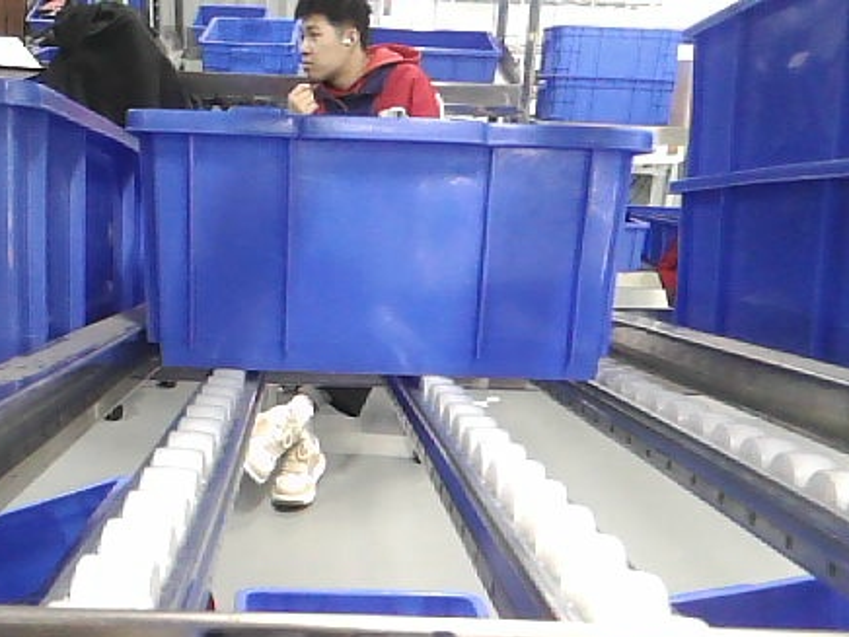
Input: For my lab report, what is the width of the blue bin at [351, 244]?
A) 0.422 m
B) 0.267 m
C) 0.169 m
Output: C)
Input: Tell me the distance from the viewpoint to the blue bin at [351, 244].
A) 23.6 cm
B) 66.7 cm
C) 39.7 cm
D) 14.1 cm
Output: B)
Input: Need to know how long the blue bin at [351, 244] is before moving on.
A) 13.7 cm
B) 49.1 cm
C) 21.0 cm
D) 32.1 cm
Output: D)
